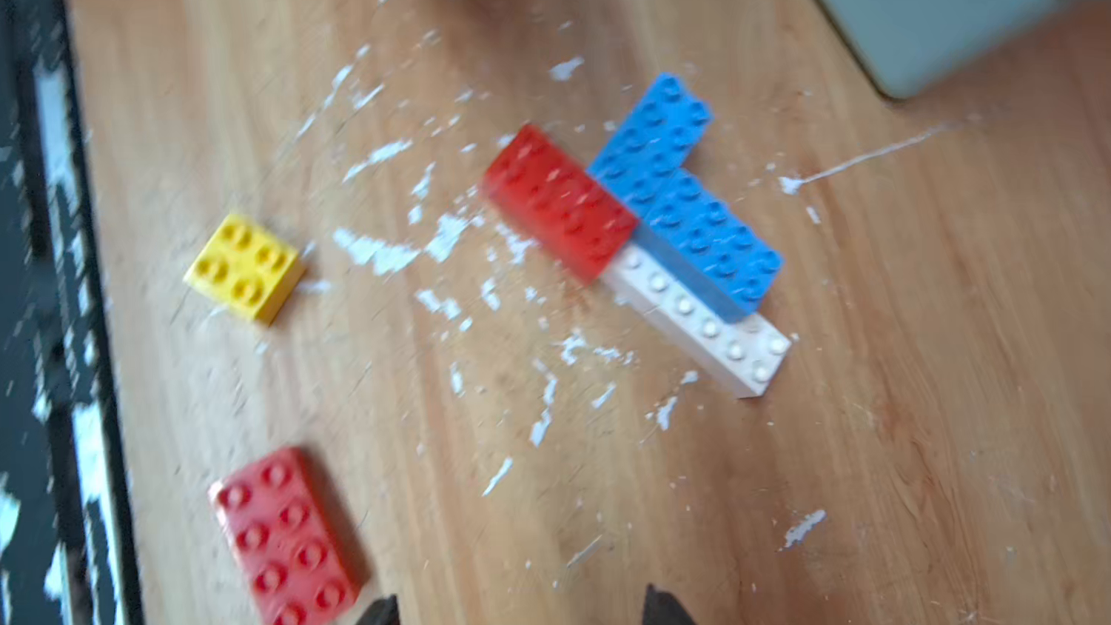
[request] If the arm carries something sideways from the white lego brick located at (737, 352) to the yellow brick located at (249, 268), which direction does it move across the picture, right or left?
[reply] left
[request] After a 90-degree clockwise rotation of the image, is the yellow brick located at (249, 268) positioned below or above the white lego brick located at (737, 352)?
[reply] above
